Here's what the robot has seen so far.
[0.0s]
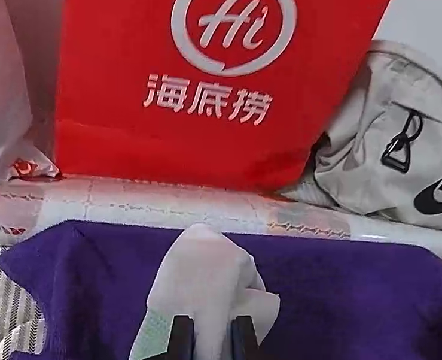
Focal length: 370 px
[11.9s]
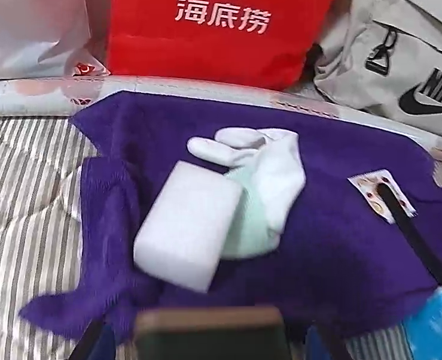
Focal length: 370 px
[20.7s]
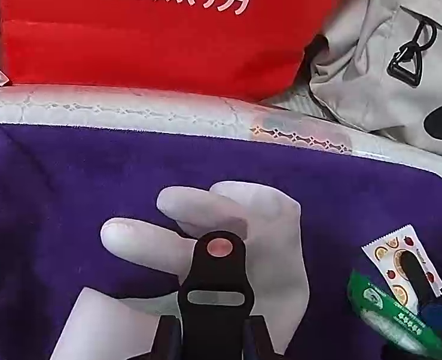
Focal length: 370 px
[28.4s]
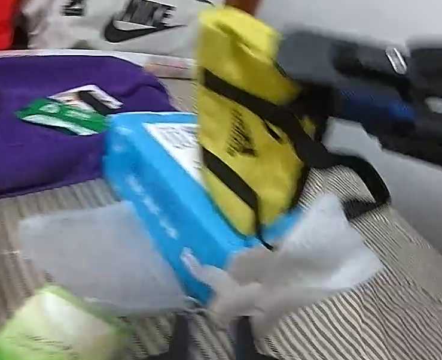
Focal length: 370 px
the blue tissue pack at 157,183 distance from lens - 244 mm.
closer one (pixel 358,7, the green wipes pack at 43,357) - The green wipes pack at 43,357.
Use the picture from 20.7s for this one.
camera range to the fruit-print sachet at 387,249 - 247 mm.
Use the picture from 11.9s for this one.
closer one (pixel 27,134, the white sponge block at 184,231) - The white sponge block at 184,231.
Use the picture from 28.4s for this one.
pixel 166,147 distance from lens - 261 mm.
